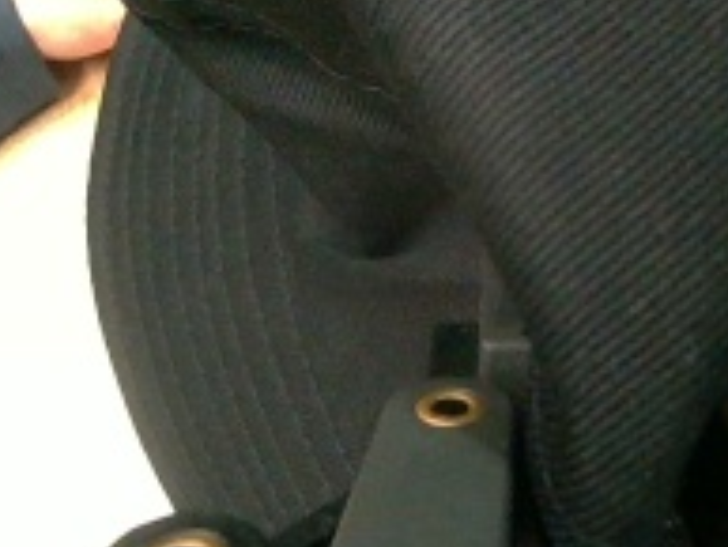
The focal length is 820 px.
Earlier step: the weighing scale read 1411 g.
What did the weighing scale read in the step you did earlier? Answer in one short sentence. The scale read 1411 g.
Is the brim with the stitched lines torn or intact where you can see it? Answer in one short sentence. The visible part of the brim looks intact.
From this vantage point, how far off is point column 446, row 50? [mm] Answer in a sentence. It's about 67 mm away.
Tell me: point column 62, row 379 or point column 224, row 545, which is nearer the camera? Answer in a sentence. I'd say point column 224, row 545.
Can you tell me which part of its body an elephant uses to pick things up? Its trunk
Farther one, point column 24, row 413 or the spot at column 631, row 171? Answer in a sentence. Point column 24, row 413 lies farther out.
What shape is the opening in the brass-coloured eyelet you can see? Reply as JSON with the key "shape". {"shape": "round"}
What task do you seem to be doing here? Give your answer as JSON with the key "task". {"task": "handling a black cap"}
